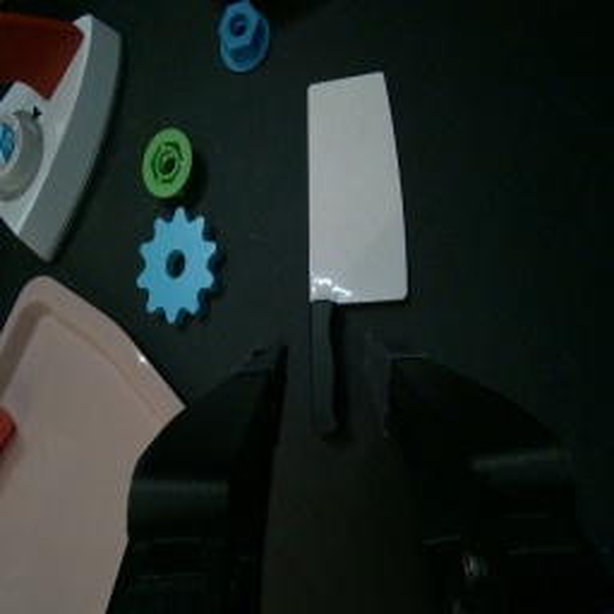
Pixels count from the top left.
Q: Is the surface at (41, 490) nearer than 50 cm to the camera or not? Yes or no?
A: yes
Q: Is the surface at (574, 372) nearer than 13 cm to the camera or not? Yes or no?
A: no
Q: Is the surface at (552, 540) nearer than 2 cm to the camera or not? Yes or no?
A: no
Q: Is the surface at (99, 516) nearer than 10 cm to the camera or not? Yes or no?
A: no
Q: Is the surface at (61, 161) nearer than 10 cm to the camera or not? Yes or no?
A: no
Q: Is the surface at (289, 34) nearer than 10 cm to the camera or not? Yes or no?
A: no
